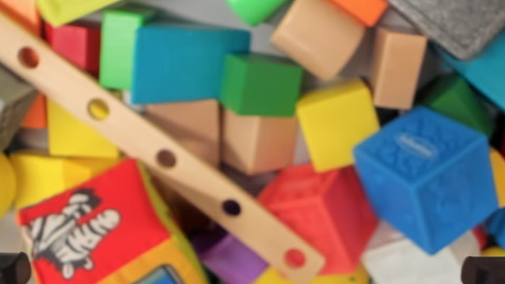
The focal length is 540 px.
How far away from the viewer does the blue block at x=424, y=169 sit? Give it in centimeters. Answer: Somewhere near 29.5 centimeters.
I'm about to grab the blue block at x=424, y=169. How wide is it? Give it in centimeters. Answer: Just about 8.3 centimeters.
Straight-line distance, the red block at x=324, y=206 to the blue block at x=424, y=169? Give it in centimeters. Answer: My estimate is 6.3 centimeters.
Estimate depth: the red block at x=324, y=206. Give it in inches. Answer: I'd say 12.6 inches.
